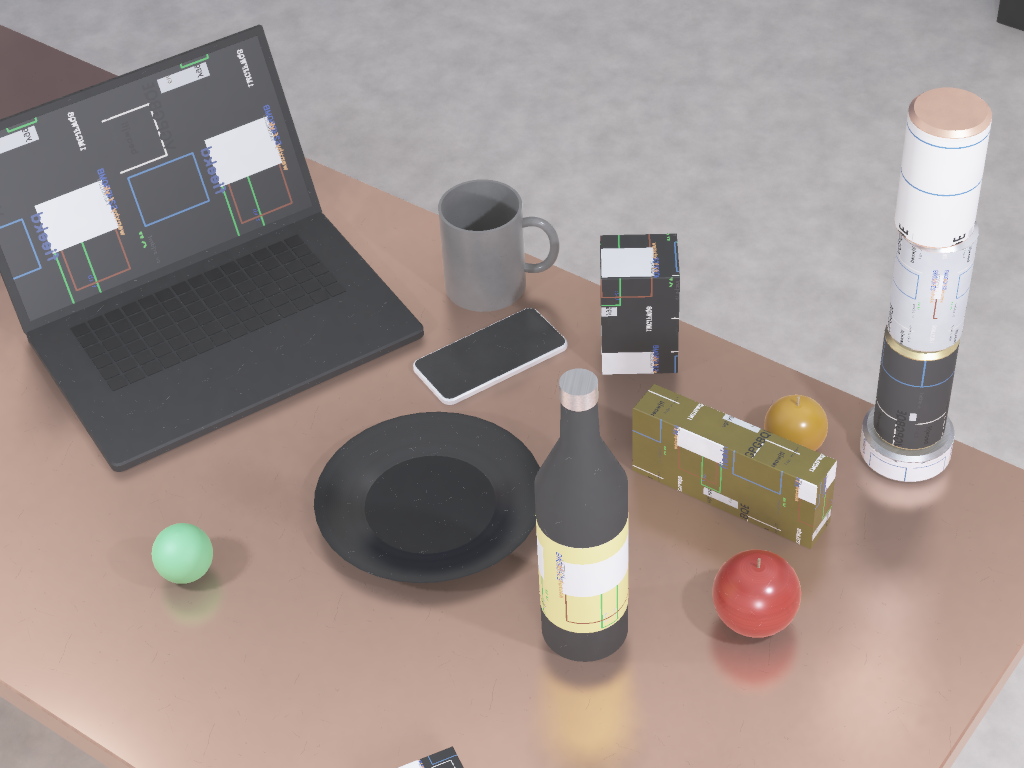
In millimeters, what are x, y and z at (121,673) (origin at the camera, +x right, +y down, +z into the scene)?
(-340, 252, 1663)

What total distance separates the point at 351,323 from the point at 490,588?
14.73 inches

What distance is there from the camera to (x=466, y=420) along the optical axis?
1.84 meters

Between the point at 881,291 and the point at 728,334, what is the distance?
27.8 cm

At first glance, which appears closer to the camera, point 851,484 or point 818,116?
point 851,484

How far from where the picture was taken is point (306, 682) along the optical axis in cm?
164.8

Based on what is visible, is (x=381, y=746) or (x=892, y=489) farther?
(x=892, y=489)

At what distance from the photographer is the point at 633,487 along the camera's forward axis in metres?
1.79

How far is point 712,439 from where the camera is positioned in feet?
5.63

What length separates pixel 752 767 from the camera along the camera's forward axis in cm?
156.7

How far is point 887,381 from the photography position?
5.650 feet

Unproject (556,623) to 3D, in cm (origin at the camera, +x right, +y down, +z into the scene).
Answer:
(3.8, 20.4, 162.8)

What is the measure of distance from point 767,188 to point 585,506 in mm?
1970

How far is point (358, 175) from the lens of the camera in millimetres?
3472

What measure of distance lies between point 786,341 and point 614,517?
5.339 feet

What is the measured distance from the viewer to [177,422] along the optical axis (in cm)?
186.4

